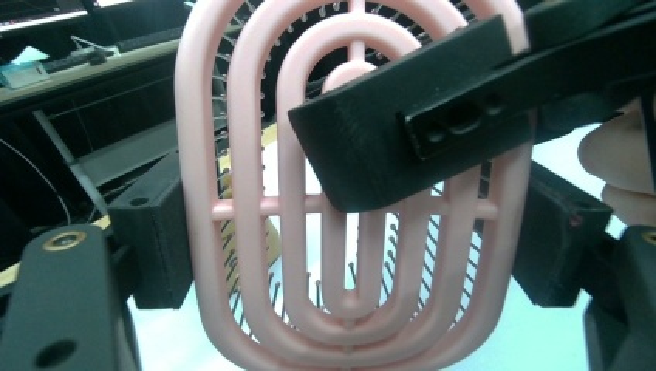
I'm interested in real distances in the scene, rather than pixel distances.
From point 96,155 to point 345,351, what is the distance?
1.767 meters

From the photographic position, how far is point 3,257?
4.467ft

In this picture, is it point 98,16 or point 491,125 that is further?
point 98,16

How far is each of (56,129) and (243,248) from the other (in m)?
1.722

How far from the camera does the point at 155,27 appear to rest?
1.610 metres

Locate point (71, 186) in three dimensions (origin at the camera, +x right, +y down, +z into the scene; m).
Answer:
(-1.123, 0.000, 1.456)

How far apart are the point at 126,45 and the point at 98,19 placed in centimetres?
26.6

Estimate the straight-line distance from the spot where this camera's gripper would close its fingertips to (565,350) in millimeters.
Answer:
208

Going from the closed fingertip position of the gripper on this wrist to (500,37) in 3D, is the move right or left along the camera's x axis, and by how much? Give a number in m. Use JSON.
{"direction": "right", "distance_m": 0.026}

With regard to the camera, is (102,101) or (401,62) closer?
(401,62)

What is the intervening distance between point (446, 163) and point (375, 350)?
56 millimetres

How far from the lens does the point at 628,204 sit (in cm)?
11.1

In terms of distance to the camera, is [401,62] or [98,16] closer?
[401,62]

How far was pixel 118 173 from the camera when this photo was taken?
1.581 metres

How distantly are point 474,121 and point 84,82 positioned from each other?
1.160 metres

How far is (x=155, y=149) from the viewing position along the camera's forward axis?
168.1cm

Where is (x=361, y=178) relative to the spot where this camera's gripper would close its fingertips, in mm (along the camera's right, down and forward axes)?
(1, 3, -46)

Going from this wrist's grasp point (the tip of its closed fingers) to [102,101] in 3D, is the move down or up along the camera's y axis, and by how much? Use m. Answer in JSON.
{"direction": "up", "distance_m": 0.373}

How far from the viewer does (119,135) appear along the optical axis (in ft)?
5.135

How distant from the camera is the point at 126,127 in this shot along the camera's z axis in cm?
157.3

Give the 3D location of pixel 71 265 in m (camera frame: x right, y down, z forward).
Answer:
(-0.047, 0.014, 0.060)

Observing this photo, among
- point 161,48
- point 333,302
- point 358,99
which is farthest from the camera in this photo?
point 161,48

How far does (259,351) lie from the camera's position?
93 millimetres

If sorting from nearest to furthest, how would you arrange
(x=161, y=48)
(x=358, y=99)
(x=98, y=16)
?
1. (x=358, y=99)
2. (x=161, y=48)
3. (x=98, y=16)

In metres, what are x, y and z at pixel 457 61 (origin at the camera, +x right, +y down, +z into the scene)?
(0.022, -0.022, 0.058)

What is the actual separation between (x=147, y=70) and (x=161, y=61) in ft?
0.205

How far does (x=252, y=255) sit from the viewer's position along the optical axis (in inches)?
3.33
